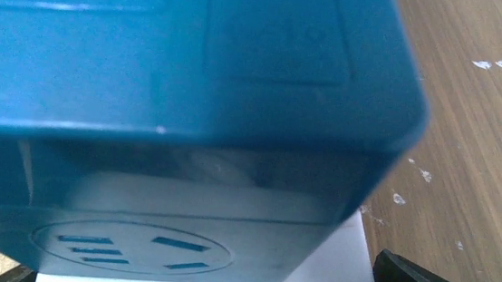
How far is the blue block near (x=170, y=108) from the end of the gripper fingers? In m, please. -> 0.08
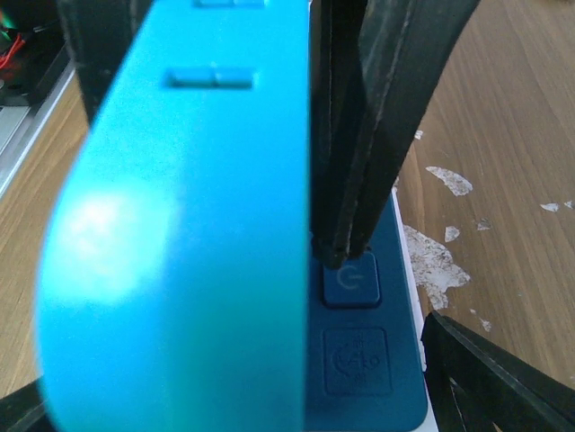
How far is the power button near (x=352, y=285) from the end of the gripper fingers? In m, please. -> 0.03
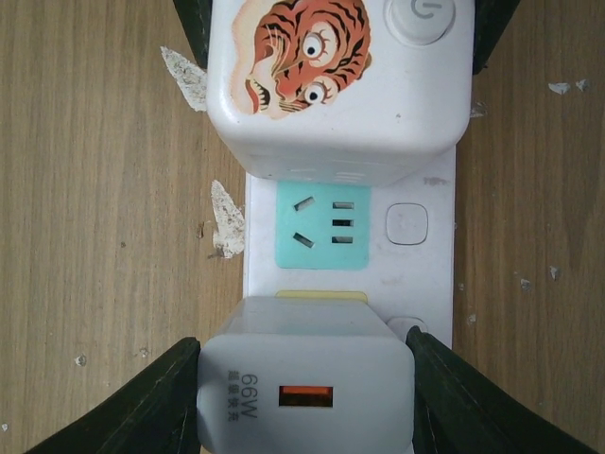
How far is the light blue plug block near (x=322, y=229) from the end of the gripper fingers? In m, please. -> 0.05
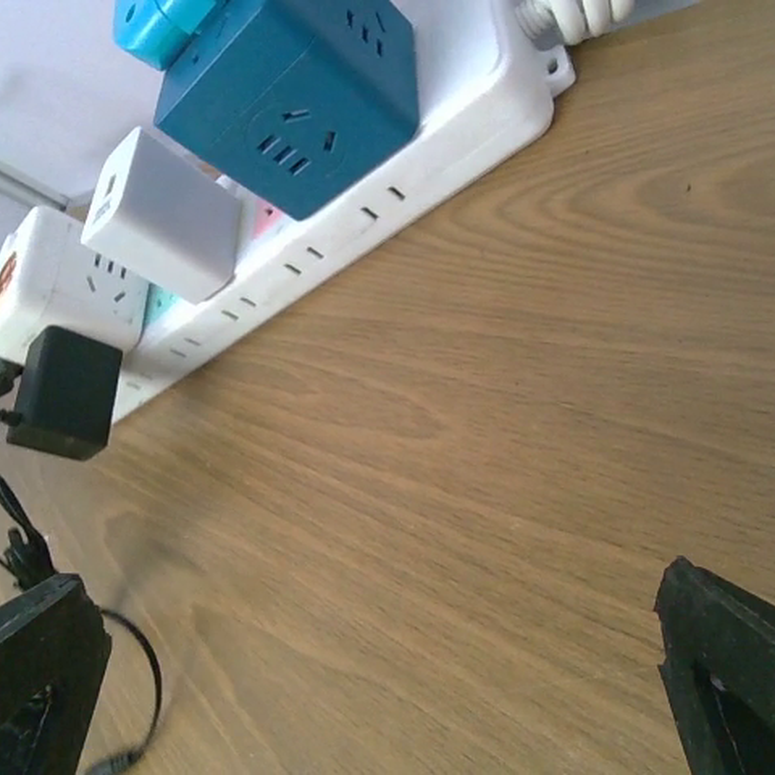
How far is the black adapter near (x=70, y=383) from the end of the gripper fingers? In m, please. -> 0.23
